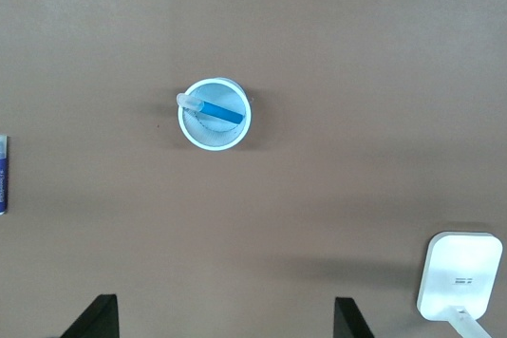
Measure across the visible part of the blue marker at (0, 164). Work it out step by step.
True size ≈ 13.0 cm
Edge pixels: (0, 135), (0, 215)
Size in the image = 215 - 135 = 80 px
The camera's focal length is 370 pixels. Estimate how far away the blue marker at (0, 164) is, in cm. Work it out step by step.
Distance from the camera = focal length · true size / size in the image = 370 · 13.0 / 80 = 60.1 cm
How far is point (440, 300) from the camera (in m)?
0.63
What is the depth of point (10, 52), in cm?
52.5
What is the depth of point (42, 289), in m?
0.64
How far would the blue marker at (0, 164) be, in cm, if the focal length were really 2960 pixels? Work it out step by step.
Distance from the camera = focal length · true size / size in the image = 2960 · 13.0 / 80 = 481.0 cm
